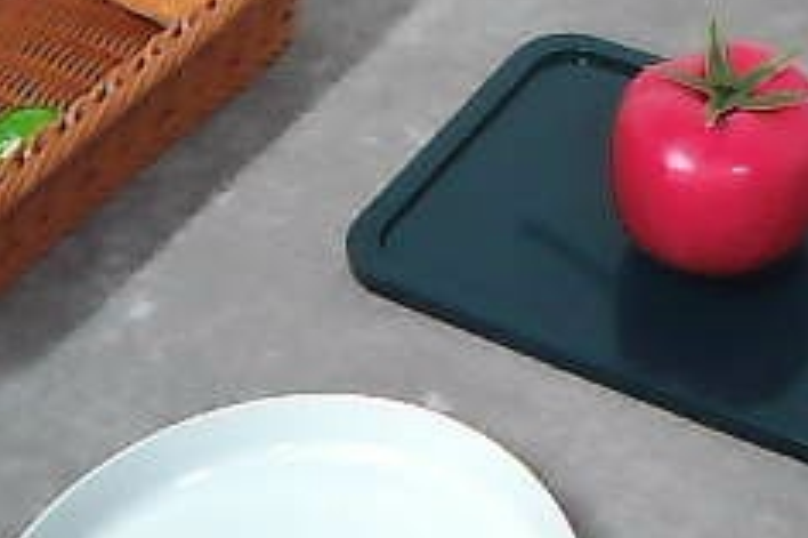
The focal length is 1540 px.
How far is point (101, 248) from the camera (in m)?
0.593
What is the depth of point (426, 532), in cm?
48.2
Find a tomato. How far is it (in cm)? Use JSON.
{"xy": [717, 149], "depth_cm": 50.4}
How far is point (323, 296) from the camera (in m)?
0.566
